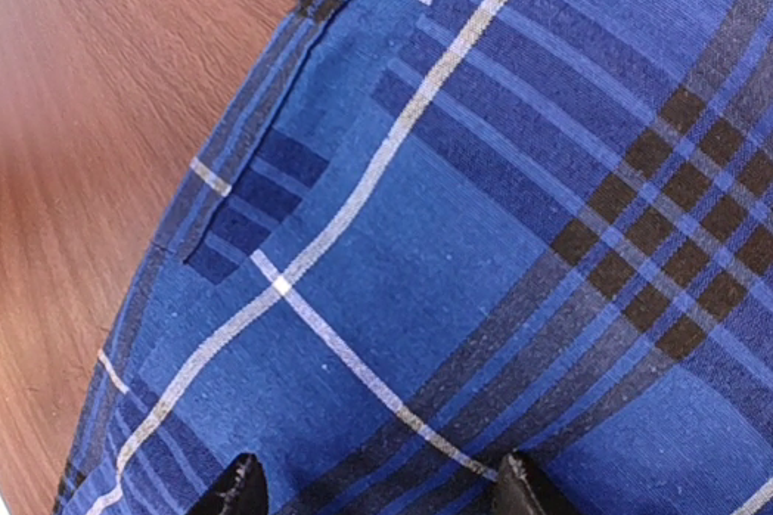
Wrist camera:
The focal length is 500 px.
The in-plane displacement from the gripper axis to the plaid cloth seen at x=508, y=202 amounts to 2.3 cm right and 5.3 cm up.
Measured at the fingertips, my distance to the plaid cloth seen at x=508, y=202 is 6.1 cm.
